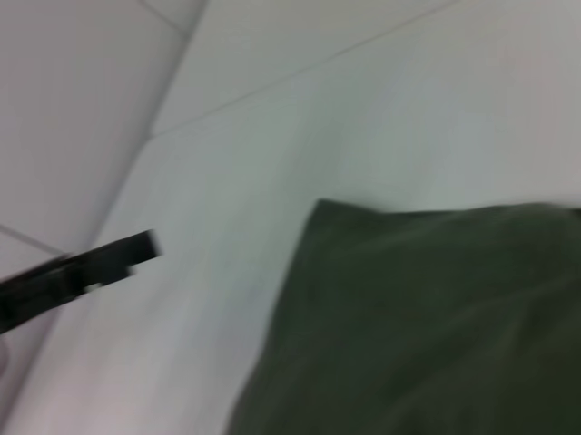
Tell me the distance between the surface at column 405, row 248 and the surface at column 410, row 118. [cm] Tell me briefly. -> About 10.3 cm.
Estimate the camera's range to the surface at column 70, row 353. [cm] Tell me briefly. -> Its depth is about 65.0 cm.
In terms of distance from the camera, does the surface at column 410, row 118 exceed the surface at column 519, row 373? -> Yes.
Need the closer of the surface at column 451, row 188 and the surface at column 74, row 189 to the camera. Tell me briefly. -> The surface at column 451, row 188, it seems.
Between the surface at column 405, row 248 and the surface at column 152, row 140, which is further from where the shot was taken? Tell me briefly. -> My answer is the surface at column 152, row 140.
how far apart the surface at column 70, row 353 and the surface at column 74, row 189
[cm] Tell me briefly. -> 25.1 cm or so.
